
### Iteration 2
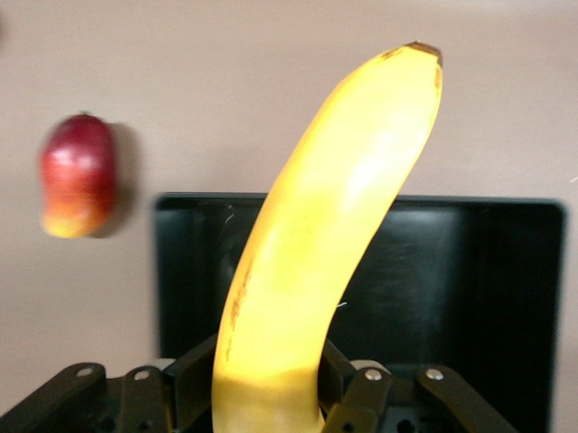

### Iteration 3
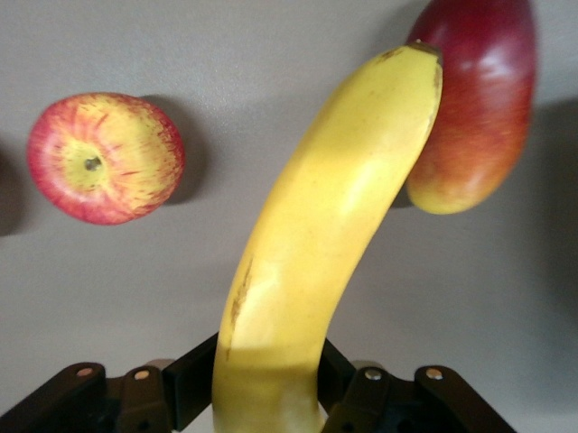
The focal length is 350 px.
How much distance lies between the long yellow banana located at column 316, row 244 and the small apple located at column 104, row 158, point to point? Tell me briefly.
Looks like 0.125 metres.

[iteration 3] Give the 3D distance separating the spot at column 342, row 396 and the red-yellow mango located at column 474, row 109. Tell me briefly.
About 0.142 metres apart.

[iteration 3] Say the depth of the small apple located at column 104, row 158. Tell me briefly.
Looks like 0.171 metres.

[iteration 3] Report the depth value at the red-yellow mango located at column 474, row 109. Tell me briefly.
About 0.166 metres from the camera.

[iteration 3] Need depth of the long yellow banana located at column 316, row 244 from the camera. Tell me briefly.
Close to 0.106 metres.

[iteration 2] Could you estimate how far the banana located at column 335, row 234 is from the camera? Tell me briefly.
0.104 metres, roughly.

